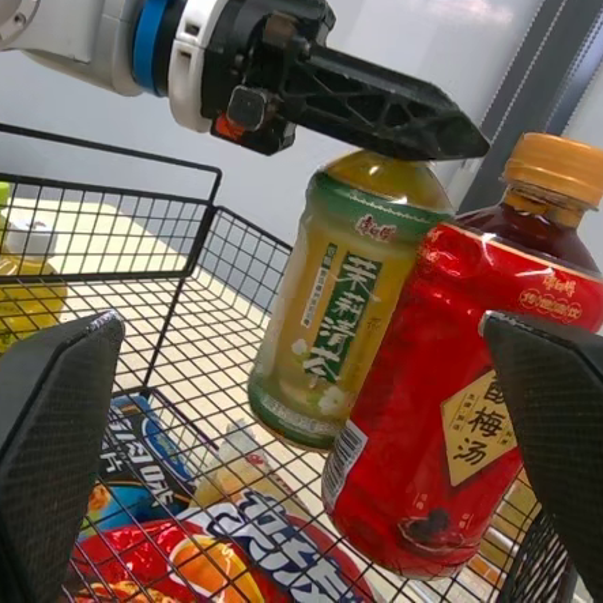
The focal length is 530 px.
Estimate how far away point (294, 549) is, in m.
0.256
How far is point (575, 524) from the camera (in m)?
0.077
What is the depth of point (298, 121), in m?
0.199
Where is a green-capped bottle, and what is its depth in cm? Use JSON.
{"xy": [373, 204], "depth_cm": 19.4}
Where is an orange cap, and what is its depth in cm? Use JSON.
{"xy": [564, 166], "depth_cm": 15.1}
